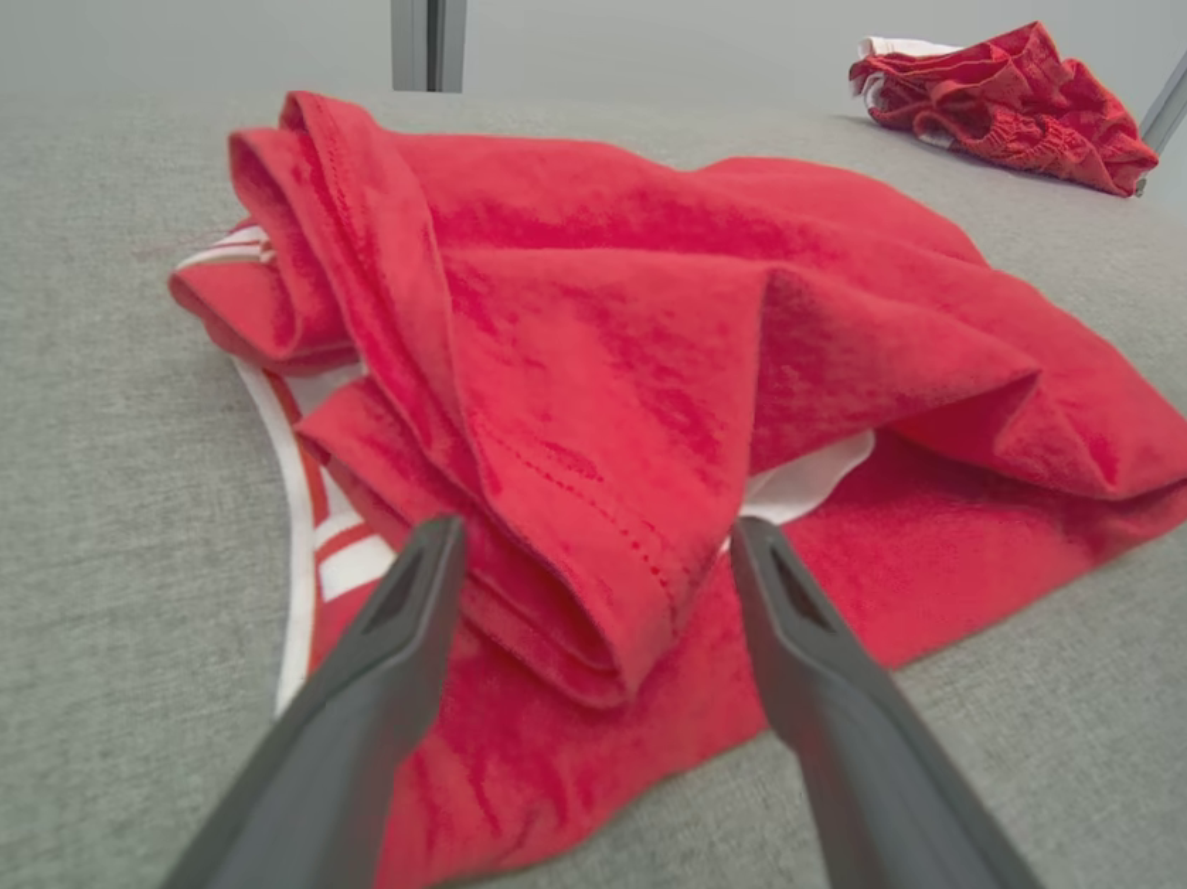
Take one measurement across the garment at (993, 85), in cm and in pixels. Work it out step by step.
Actual size ~ 18.7 cm
Opposite edges: (863, 42), (1137, 133)
Size in the image = sqrt((1137 - 863)**2 + (133 - 42)**2) = 289 px
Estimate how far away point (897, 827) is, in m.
0.062
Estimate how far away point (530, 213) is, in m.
0.164
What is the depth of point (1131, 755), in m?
0.154
